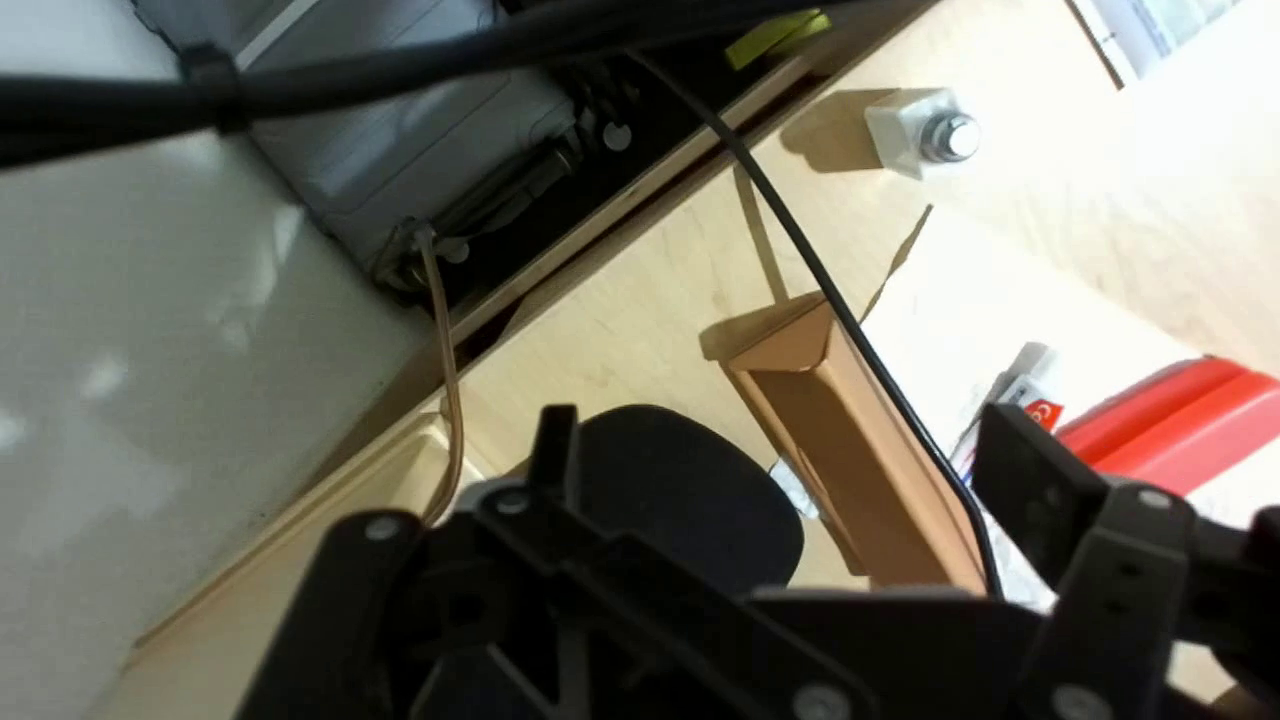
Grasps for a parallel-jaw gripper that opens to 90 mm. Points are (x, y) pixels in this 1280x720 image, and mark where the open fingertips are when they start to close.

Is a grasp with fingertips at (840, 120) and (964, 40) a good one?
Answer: No

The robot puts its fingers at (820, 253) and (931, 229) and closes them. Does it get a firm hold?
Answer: No

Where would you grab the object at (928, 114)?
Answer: [[873, 168], [992, 108]]

